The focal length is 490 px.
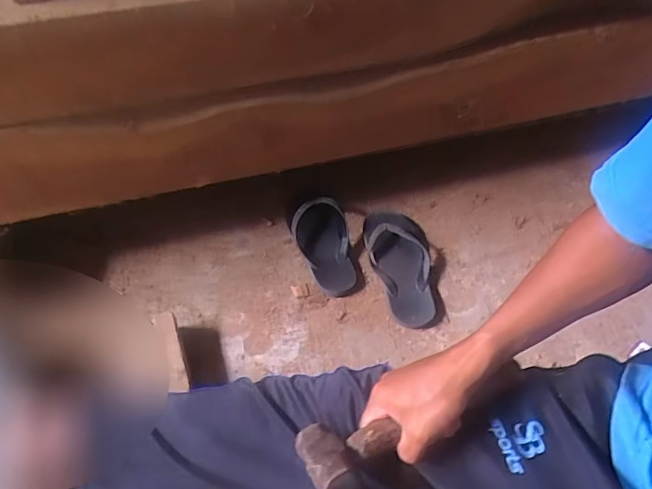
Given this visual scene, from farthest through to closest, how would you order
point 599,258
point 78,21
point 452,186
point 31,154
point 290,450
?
point 452,186 > point 31,154 > point 78,21 > point 290,450 > point 599,258

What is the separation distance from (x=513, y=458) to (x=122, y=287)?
2.241 feet

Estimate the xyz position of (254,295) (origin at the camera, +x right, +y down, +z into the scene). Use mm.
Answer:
(-124, 89, 850)

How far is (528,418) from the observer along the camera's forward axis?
473mm

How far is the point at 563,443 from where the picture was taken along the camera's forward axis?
449mm

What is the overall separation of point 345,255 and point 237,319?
0.221 m

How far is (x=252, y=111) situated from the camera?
2.452 feet

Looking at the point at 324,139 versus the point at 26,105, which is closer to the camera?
the point at 26,105

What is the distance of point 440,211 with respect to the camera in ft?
3.220

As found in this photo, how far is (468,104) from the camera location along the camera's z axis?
87.0 centimetres

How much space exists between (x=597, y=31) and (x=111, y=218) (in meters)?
0.929

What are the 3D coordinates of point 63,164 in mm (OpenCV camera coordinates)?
(-390, -119, 723)

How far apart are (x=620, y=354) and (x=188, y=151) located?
30.44 inches

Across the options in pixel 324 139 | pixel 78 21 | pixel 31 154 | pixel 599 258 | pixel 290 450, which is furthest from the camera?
pixel 324 139

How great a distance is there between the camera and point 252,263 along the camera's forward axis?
897 millimetres

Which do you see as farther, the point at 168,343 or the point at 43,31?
the point at 168,343

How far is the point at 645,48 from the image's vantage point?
2.945 ft

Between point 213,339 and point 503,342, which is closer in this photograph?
point 503,342

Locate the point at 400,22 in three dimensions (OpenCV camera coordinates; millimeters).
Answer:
(109, -326, 715)

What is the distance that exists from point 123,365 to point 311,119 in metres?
0.463

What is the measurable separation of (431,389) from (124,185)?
1.904ft

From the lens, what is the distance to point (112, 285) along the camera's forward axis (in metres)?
0.866

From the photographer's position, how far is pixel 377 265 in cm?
87.0
